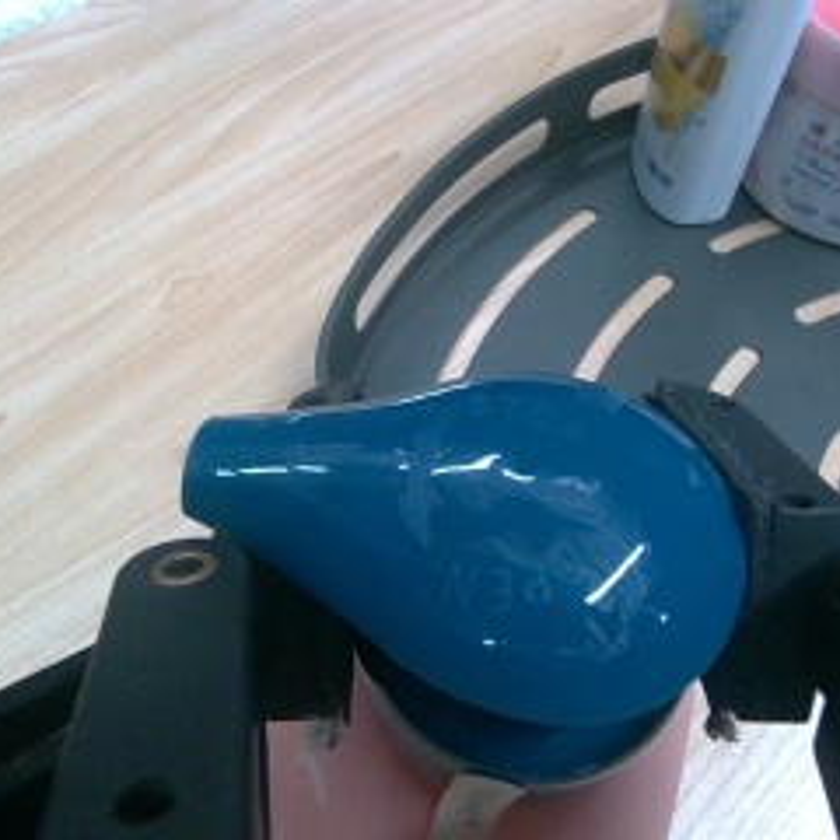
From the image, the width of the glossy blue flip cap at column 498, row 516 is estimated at 1.3 in.
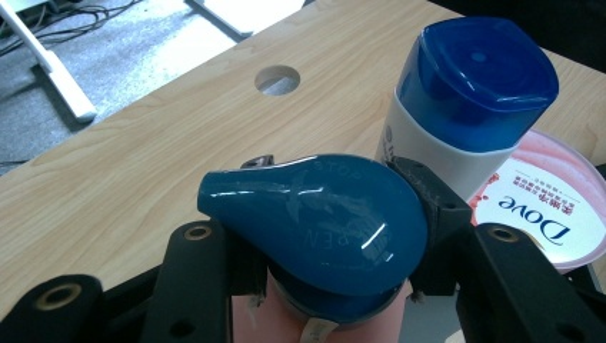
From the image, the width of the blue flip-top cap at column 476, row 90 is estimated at 1.7 in.
